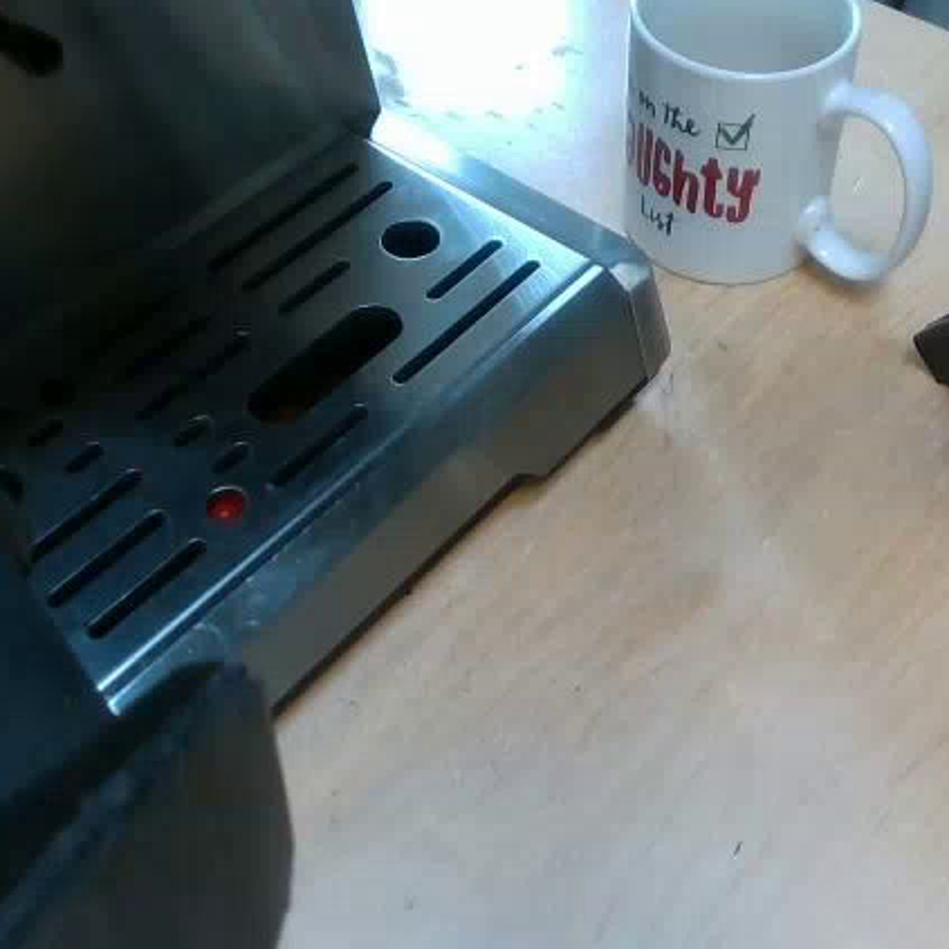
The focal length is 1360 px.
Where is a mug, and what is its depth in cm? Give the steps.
Position in the image: (739, 108)
Endpoints: (629, 114), (914, 114)
Size in the image = 914 - 629 = 285 px
True size ≈ 9.9 cm
Depth = focal length · true size / size in the image = 1360 · 9.9 / 285 = 47.2 cm
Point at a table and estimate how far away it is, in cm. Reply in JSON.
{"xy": [817, 613], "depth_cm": 41.7}
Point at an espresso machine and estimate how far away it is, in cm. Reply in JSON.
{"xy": [122, 75], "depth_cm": 38.5}
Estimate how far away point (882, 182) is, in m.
0.556
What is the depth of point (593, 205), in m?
0.539
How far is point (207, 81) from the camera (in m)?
0.413
